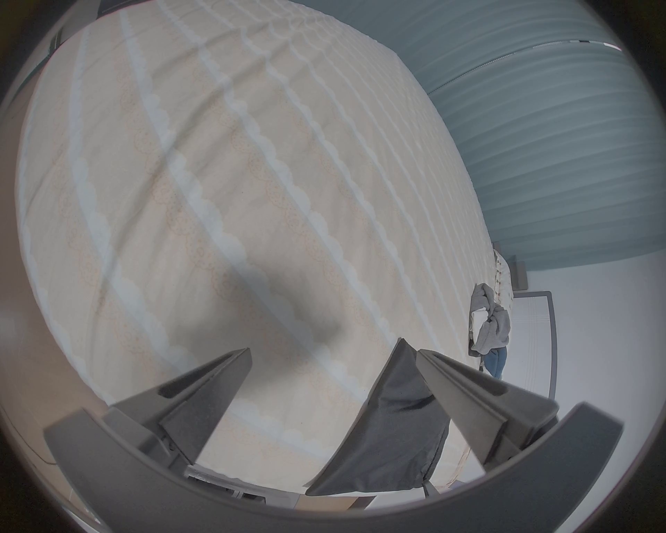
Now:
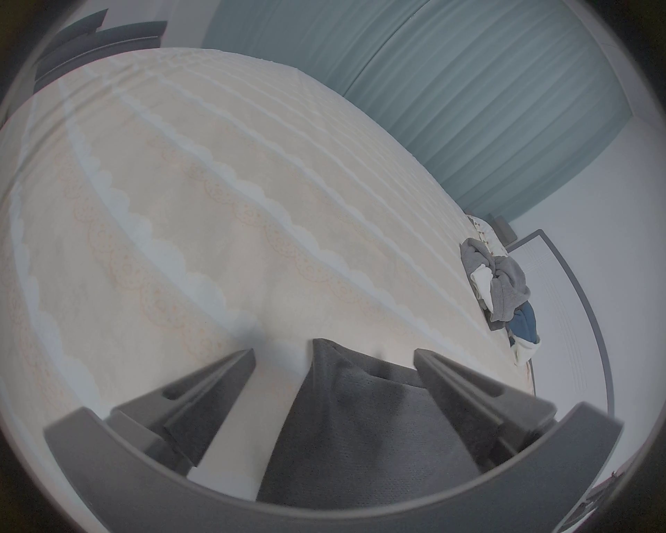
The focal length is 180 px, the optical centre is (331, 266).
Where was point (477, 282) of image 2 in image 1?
[474, 319]
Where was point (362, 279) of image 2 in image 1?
[420, 309]
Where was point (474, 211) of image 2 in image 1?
[502, 247]
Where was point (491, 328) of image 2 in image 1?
[469, 354]
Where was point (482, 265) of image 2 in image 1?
[483, 308]
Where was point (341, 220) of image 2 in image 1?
[421, 271]
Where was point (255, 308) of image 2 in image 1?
[388, 319]
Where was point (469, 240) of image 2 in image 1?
[483, 285]
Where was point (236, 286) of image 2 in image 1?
[384, 308]
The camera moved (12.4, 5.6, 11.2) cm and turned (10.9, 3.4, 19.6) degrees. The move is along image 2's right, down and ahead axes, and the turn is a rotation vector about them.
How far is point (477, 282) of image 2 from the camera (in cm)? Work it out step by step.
In image 1: (474, 319)
Lens distortion: too large to triangulate
Depth by eye: about 32.1 cm
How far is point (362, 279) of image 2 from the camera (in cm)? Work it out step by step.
In image 1: (420, 309)
Lens distortion: too large to triangulate
Depth by eye: about 14.7 cm
